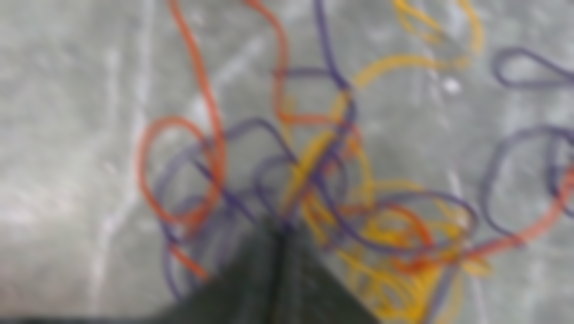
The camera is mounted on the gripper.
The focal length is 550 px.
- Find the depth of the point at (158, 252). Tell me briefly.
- 0.237 m.
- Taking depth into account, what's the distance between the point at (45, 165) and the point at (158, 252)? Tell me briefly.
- Roughly 0.058 m.
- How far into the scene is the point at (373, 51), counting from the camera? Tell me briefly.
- 0.264 m, roughly.
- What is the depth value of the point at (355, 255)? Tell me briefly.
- Looks like 0.255 m.
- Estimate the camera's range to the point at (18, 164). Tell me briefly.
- About 0.229 m.
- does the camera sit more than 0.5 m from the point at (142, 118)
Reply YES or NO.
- NO.
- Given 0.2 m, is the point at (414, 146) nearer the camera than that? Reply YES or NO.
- NO.
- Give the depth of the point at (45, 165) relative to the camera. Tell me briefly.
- 0.231 m, roughly.
